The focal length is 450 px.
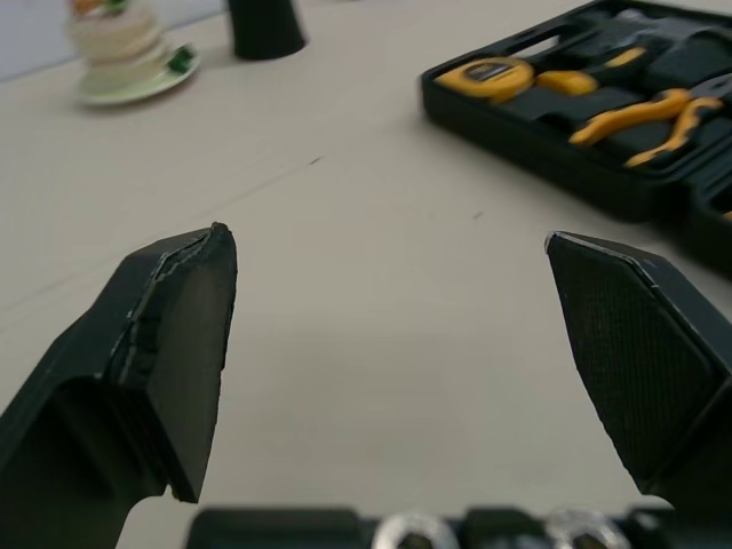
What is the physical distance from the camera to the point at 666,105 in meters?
0.256

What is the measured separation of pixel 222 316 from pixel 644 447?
0.074m

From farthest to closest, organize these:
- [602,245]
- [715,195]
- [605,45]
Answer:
[605,45] → [715,195] → [602,245]

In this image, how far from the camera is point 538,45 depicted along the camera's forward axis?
377 mm

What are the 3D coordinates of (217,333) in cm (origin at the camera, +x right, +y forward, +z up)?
(-2.7, 8.1, -1.1)

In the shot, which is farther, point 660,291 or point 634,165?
point 634,165

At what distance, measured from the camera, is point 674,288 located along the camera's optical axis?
6.5 cm

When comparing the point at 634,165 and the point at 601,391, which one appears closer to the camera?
the point at 601,391

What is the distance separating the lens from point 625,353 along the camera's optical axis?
71 mm

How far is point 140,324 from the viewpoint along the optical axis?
0.193ft

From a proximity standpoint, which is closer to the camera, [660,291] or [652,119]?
[660,291]

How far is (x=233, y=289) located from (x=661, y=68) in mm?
329

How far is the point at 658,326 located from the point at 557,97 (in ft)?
0.884

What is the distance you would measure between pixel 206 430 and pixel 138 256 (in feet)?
0.099

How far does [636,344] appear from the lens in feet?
0.223

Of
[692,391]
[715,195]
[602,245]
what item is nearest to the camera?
[692,391]

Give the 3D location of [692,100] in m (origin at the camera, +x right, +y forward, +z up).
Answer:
(0.189, 0.258, 0.101)

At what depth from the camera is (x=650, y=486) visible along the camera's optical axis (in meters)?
0.067

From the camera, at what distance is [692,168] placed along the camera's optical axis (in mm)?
219

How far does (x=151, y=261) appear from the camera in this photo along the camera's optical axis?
0.225 feet

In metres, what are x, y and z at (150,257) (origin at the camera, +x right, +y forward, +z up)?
(-0.034, 0.069, 0.002)

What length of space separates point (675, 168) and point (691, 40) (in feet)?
0.564

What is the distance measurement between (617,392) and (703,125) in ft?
0.809
